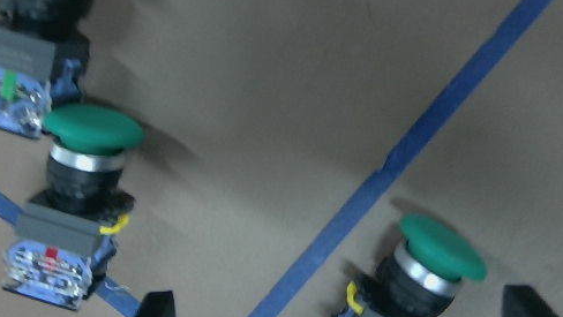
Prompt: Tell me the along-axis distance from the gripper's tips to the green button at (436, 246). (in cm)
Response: Around 4.0 centimeters forward.

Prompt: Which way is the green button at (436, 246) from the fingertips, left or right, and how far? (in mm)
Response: For the green button at (436, 246): 41 millimeters to the right.

